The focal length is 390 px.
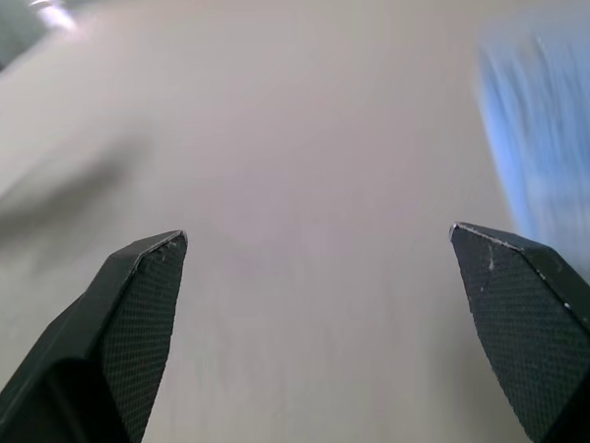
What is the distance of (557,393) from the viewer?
2.54 inches

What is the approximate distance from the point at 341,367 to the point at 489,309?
6.9 centimetres

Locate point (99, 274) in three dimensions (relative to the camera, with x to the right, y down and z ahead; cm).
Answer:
(-3.5, 1.0, 6.9)

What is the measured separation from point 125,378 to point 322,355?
0.10 meters

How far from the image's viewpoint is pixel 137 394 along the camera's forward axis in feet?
0.23

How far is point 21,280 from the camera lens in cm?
25.4

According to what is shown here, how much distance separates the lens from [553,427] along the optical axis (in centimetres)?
6.5

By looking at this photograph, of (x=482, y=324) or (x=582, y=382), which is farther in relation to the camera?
(x=482, y=324)

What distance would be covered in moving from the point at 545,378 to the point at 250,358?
4.37 inches

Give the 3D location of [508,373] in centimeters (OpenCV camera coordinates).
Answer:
(4.2, 3.0, 7.8)

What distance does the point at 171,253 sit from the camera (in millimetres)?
92

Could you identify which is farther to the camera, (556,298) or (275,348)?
(275,348)

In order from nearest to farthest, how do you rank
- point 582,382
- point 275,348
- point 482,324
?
point 582,382 → point 482,324 → point 275,348

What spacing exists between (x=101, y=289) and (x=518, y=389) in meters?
0.08

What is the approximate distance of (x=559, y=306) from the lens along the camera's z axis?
64 millimetres

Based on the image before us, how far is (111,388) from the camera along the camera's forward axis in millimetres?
60

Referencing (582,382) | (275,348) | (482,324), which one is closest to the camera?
(582,382)

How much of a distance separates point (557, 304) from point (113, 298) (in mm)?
73

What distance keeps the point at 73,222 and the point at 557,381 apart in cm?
29.6

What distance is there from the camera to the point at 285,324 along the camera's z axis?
16.3 cm

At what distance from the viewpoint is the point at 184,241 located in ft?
0.34

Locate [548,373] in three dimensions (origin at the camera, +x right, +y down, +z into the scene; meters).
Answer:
(0.043, 0.026, 0.067)
